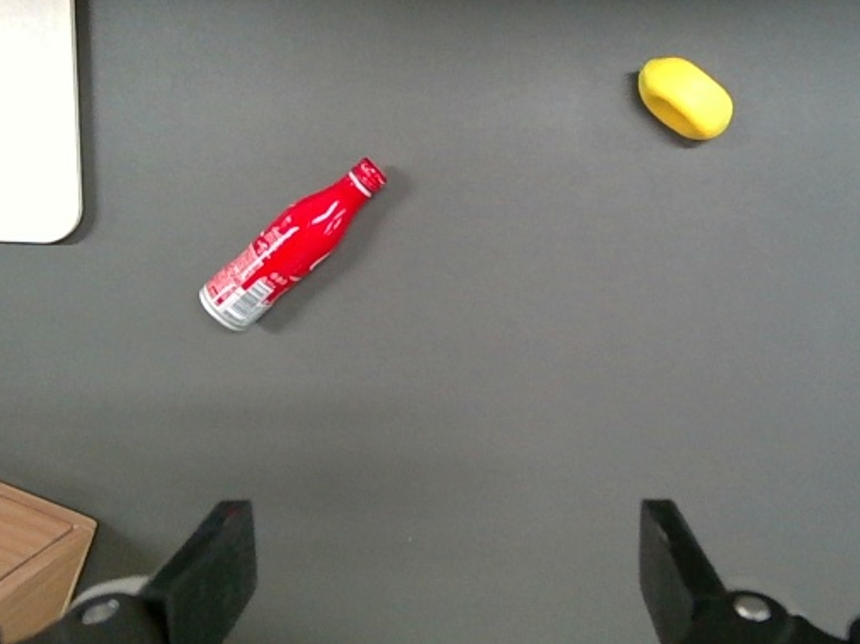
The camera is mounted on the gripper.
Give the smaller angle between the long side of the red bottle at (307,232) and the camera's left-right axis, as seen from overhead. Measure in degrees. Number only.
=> 42
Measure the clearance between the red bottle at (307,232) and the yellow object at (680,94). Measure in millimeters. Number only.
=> 227
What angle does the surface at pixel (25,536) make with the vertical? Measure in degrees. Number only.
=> 10
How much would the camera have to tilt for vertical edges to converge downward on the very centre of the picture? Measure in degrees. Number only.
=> 10
